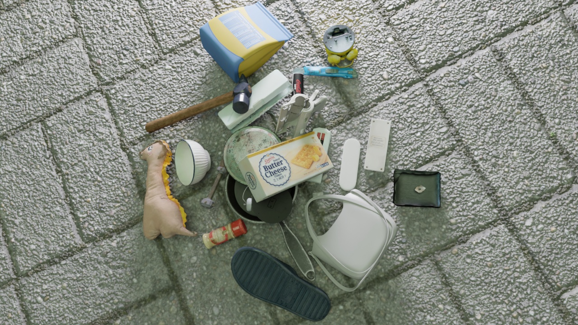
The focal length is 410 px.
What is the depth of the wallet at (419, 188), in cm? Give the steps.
Edges: (393, 187), (440, 187)
Real size across the line of sight ≈ 11.4 cm
Apparent size = 440 - 393 = 47 px
Distance from the camera = focal length × real size / apparent size = 410 × 11.4 / 47 = 99.4 cm
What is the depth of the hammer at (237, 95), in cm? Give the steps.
Edges: (148, 132), (247, 81)
Real size across the line of sight ≈ 29.4 cm
Apparent size = √((247 - 148)² + (132 - 81)²) = 111 px
Distance from the camera = focal length × real size / apparent size = 410 × 29.4 / 111 = 108.6 cm
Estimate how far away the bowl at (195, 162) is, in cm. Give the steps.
Edges: (189, 139), (189, 185)
Real size across the line of sight ≈ 11.8 cm
Apparent size = 185 - 139 = 46 px
Distance from the camera = focal length × real size / apparent size = 410 × 11.8 / 46 = 105.2 cm
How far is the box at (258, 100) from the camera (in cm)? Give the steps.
Edges: (225, 124), (287, 78)
Real size across the line of sight ≈ 20.1 cm
Apparent size = √((287 - 225)² + (124 - 78)²) = 77 px
Distance from the camera = focal length × real size / apparent size = 410 × 20.1 / 77 = 107.0 cm
